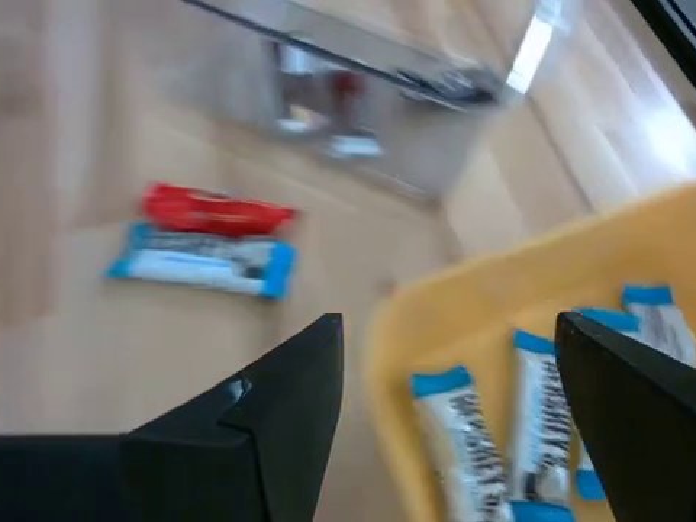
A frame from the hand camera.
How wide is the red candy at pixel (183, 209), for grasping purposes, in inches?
Roughly 0.8 inches.
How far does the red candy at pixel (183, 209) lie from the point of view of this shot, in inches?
Estimated at 10.2 inches.
